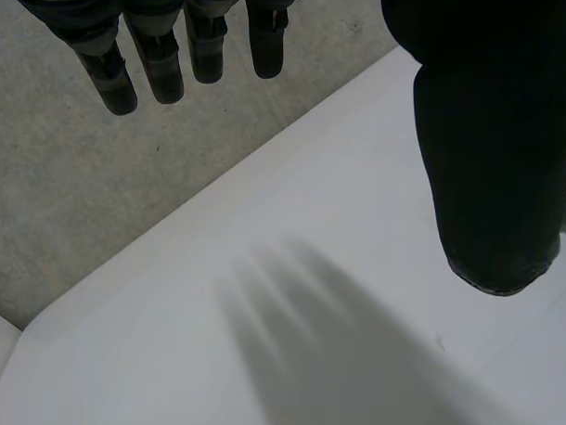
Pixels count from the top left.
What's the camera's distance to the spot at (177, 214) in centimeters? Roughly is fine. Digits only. 61
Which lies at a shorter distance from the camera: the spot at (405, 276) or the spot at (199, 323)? spot at (405, 276)
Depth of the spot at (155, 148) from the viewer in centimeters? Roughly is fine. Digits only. 60
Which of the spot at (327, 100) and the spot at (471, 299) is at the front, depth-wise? spot at (471, 299)
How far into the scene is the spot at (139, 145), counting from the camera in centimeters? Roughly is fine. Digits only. 59
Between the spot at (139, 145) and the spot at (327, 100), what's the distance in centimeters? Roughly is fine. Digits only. 34
